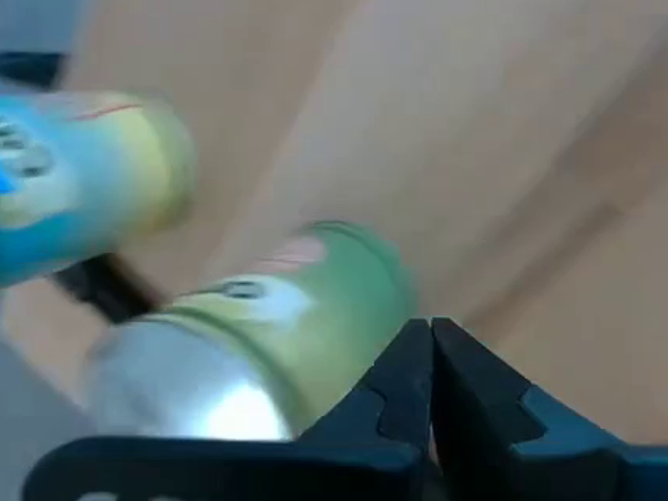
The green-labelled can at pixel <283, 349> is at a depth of 13.2 centimeters.
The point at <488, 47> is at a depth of 16.6 centimeters.
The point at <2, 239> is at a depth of 16.2 centimeters.
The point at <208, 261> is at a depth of 24.8 centimeters.
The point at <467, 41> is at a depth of 16.8 centimeters.
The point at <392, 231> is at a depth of 20.1 centimeters.
